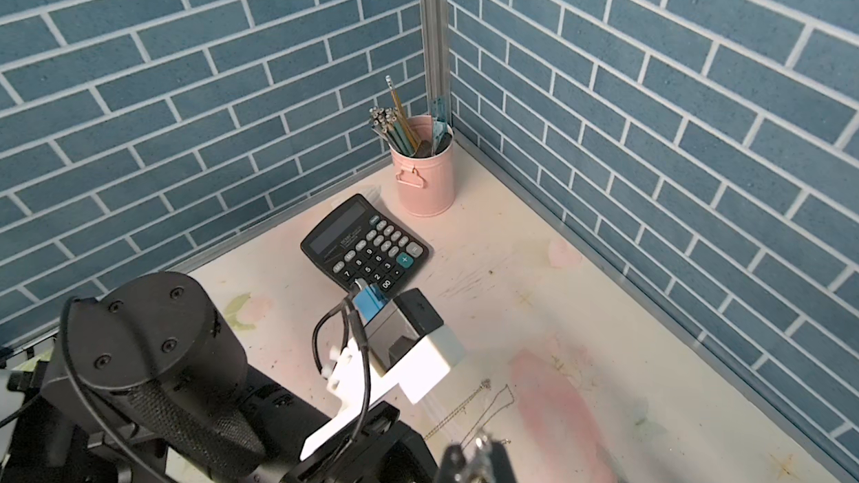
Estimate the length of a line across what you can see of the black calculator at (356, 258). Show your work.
True span ≈ 11.4 cm
Edges: (337, 282), (390, 219)
Apparent span = √((390 − 337)² + (282 − 219)²) = 82 px
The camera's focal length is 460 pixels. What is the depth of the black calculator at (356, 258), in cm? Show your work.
Depth = focal length × true span ÷ apparent span = 460 × 11.4 ÷ 82 = 64.0 cm
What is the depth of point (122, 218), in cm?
63.0
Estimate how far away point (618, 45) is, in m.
0.511
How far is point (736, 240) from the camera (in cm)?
50.1
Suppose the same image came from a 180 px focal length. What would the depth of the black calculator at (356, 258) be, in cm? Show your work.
Depth = focal length × true span ÷ apparent span = 180 × 11.4 ÷ 82 = 25.0 cm
